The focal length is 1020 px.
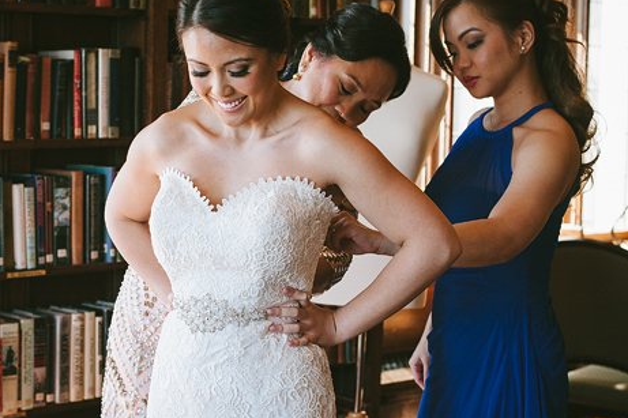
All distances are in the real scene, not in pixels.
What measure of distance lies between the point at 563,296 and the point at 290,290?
2340 millimetres

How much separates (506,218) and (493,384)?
36cm

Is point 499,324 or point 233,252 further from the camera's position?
point 499,324

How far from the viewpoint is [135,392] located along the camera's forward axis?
2283 millimetres

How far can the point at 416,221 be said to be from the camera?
1625 mm

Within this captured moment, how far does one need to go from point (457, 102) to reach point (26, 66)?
7.46ft

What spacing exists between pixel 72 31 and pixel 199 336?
1.85m

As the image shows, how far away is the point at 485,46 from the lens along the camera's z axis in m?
2.00

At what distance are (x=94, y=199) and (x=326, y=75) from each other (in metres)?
1.22

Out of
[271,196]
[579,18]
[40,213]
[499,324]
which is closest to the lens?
[271,196]

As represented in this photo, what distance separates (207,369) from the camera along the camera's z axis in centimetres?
165

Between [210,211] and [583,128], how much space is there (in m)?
0.81

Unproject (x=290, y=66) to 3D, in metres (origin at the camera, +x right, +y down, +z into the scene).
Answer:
(-0.05, -0.33, 2.33)

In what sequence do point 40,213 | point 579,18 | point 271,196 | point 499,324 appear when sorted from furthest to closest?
point 579,18 > point 40,213 > point 499,324 > point 271,196

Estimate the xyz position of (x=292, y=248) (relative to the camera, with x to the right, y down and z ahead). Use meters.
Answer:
(-0.04, 0.06, 1.65)

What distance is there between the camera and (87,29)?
10.8 ft

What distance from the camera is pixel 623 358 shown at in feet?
12.2

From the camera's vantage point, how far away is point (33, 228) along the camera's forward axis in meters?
2.97

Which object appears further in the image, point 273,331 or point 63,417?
point 63,417

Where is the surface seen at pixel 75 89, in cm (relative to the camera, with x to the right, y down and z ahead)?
(-71, -36, 304)

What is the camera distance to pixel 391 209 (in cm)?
162

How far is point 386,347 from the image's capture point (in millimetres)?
4098
